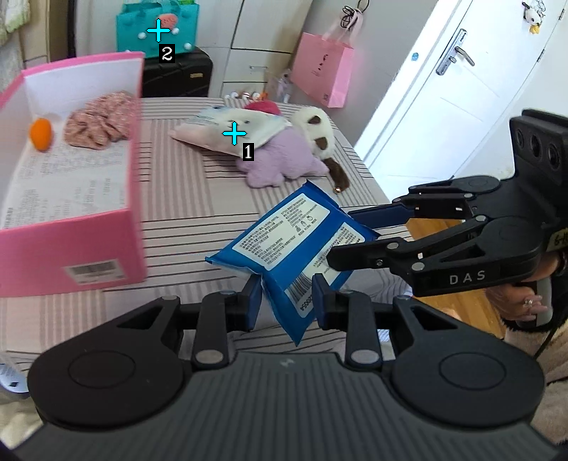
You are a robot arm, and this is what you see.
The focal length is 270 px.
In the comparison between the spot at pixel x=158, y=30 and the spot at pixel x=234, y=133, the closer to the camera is the spot at pixel x=234, y=133.
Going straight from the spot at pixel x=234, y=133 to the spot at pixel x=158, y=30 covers 729 mm.
